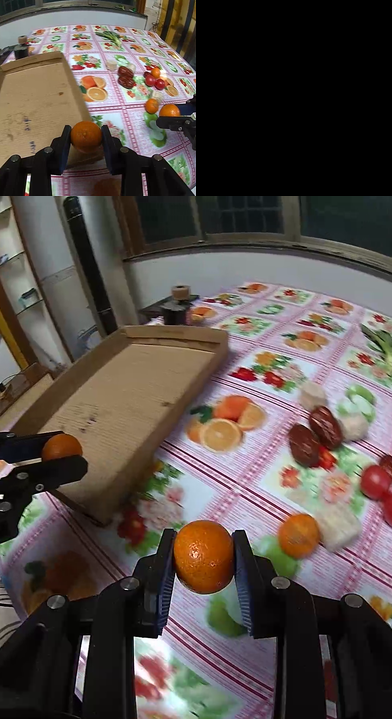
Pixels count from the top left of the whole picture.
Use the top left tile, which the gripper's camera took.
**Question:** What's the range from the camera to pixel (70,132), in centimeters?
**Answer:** About 10.8 centimeters.

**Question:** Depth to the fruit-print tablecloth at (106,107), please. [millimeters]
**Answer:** About 237 millimeters.

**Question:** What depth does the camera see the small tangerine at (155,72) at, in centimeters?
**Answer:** About 30.6 centimeters.

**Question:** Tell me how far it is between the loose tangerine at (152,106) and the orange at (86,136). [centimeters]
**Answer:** About 17.8 centimeters.

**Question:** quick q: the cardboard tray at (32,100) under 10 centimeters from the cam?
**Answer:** No.

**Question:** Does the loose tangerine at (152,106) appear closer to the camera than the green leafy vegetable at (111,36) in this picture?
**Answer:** Yes.

